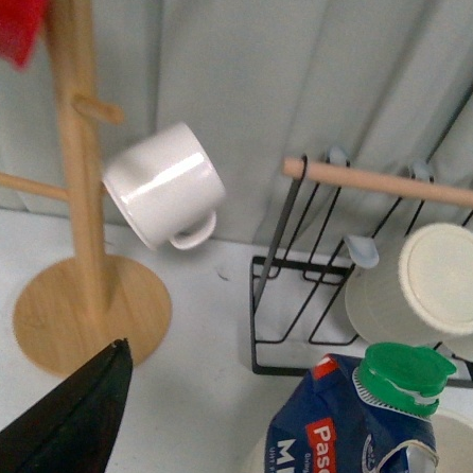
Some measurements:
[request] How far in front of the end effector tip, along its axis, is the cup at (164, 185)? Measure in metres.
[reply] Something like 0.181 m.
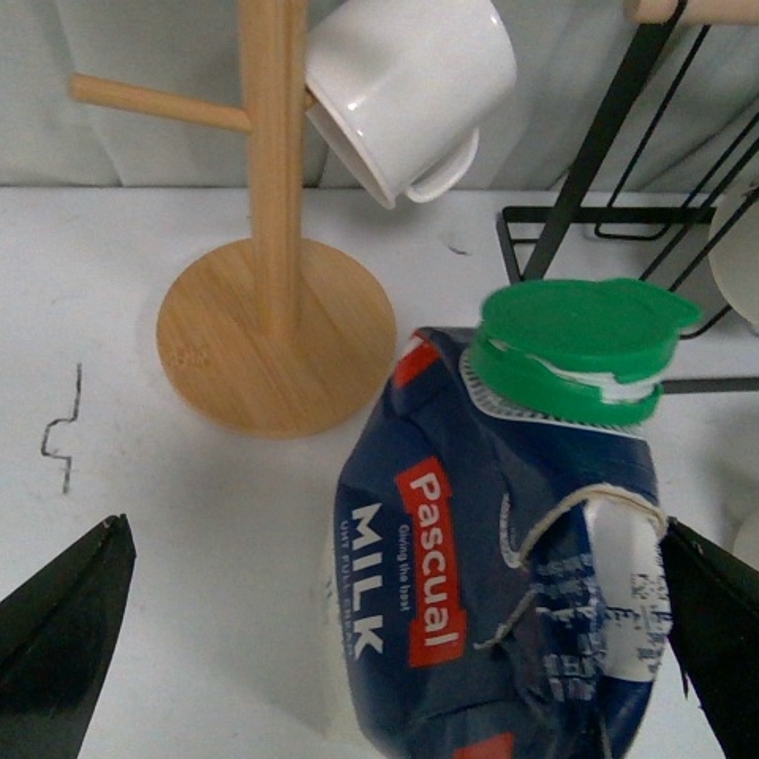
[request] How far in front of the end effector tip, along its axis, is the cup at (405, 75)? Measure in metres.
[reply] Something like 0.164 m.
